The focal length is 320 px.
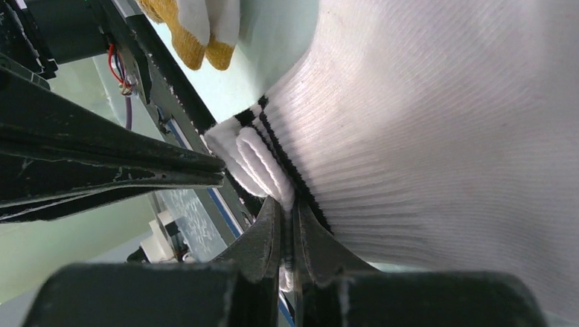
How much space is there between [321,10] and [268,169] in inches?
2.37

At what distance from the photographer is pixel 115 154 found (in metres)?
0.105

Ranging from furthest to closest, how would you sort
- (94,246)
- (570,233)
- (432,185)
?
(94,246)
(432,185)
(570,233)

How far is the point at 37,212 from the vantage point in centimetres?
13.0

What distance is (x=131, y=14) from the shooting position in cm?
29.2

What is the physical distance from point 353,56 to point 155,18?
106 millimetres

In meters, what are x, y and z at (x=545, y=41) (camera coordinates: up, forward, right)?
(0.019, 0.049, 0.040)

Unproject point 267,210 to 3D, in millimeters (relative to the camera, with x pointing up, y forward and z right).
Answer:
(-18, 120, -8)

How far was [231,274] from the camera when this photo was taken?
0.033m

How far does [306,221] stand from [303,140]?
0.029 meters

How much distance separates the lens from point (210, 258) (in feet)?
1.618

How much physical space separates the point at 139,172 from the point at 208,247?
36.5cm

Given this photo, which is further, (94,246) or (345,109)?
(94,246)

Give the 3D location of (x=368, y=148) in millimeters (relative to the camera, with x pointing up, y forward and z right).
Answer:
(4, 91, 22)

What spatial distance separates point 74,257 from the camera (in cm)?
163.9

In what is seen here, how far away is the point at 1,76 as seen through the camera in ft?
0.277

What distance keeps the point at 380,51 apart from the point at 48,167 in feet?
0.314

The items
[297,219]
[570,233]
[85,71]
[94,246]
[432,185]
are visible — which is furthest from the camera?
[94,246]

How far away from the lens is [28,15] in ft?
0.989

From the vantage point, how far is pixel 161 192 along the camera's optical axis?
698 millimetres

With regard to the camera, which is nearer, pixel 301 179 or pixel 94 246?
pixel 301 179

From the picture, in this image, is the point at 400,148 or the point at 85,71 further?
the point at 85,71

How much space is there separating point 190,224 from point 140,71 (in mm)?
271
